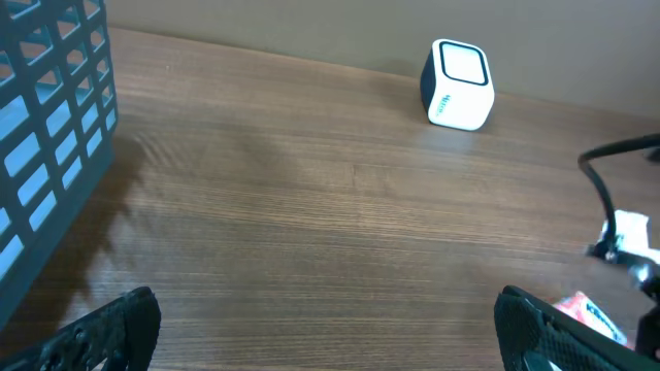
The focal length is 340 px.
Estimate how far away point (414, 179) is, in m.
0.388
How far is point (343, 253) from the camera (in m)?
0.292
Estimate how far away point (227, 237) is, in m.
0.280
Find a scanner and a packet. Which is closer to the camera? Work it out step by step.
Scanner: pixel (458, 85), depth: about 46.6 cm
Packet: pixel (591, 311), depth: about 25.8 cm
Depths: 25.8 < 46.6
Answer: packet
